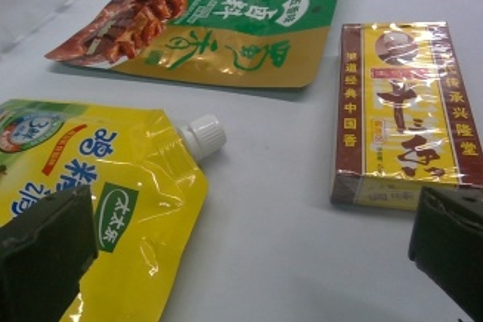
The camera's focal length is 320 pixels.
> How wide do my fingers need to spread to hold the white cap located at (x=201, y=133)?
A. 2.0 in
B. 1.3 in
C. 0.8 in
D. 3.2 in
C
> how far away is the white cap located at (x=201, y=133) from the camera in this shot
A. 2.5 in
B. 4.1 in
C. 6.7 in
C
> Let me know the depth of the yellow pouch located at (x=40, y=148).
A. 7.1 in
B. 3.3 in
C. 33.9 in
D. 15.6 in
A
